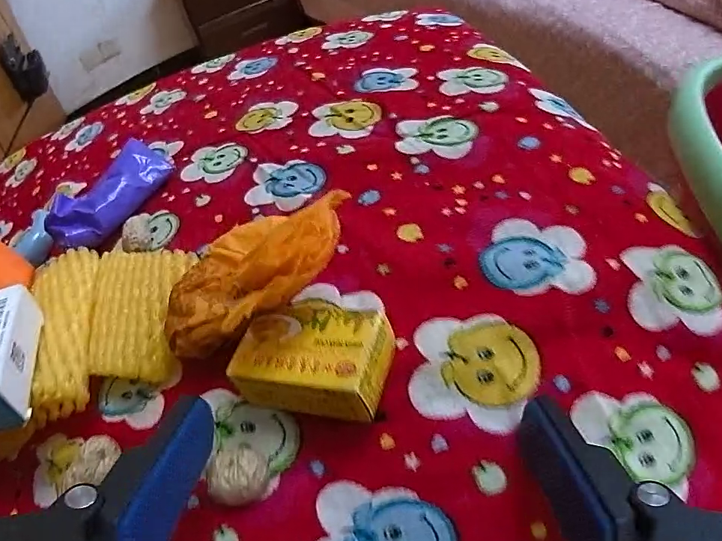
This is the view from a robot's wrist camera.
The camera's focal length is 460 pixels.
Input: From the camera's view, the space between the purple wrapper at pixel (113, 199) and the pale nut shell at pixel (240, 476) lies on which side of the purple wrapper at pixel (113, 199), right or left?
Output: right
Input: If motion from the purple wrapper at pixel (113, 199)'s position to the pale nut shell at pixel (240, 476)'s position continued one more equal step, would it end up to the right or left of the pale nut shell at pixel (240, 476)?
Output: right
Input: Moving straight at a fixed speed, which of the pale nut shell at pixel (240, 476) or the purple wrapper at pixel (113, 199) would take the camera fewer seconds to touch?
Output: the pale nut shell
